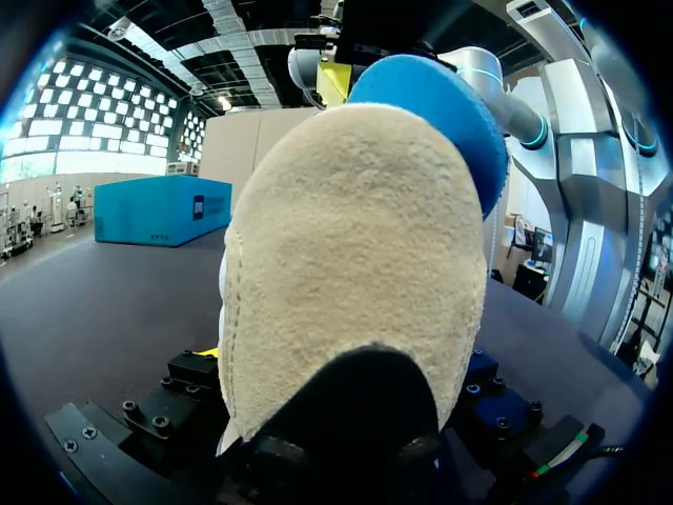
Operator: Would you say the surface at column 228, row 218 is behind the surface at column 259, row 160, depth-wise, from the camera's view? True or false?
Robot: False
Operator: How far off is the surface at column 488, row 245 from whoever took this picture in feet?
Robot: 7.5 feet
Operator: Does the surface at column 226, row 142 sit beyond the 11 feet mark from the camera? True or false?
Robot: False
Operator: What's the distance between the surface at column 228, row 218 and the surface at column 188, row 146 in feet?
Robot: 20.6 feet
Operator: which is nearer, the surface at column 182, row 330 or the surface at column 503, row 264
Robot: The surface at column 182, row 330
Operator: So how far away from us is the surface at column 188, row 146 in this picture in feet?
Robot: 15.4 feet
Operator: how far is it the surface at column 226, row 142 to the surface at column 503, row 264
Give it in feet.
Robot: 12.4 feet
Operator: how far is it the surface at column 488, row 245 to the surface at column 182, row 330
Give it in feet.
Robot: 9.8 feet
